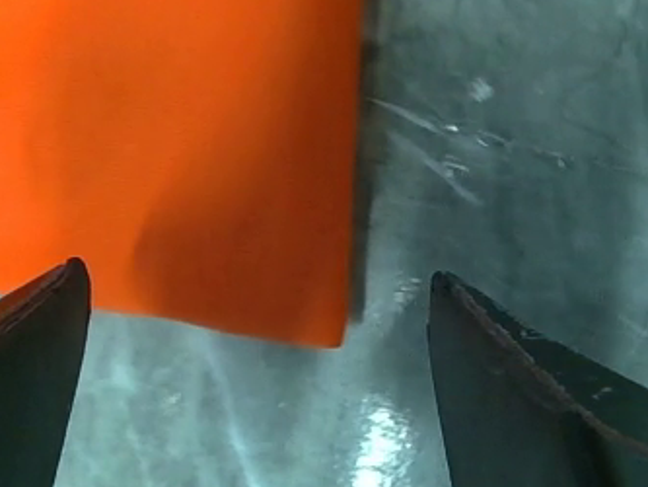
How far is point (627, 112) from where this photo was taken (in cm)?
14.7

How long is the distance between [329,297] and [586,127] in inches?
2.52

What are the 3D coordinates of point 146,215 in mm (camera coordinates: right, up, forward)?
(-42, 7, 178)

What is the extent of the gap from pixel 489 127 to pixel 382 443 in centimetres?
7.3

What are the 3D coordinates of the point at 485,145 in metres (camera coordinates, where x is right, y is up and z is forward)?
(0.033, 0.020, 0.157)

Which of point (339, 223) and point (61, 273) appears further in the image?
point (339, 223)

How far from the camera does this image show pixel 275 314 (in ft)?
0.573

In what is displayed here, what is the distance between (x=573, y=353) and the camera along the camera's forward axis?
104mm

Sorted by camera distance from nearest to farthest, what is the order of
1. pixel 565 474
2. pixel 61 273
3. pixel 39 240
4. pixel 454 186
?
pixel 565 474, pixel 61 273, pixel 454 186, pixel 39 240

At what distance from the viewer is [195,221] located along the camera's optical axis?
0.175 metres

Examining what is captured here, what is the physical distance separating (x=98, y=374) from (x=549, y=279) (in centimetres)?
11.3

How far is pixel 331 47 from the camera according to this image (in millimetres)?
160

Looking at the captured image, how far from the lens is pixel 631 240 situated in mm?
151

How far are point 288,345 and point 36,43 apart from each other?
94 millimetres

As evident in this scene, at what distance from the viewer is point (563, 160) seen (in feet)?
0.500

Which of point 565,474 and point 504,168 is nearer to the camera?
point 565,474

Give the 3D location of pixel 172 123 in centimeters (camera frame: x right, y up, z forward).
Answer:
(-3.5, 2.7, 17.1)

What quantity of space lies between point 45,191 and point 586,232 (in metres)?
0.125

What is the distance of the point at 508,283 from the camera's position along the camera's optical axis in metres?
0.159

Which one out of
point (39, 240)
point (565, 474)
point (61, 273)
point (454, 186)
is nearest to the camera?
point (565, 474)

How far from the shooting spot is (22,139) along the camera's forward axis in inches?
7.21
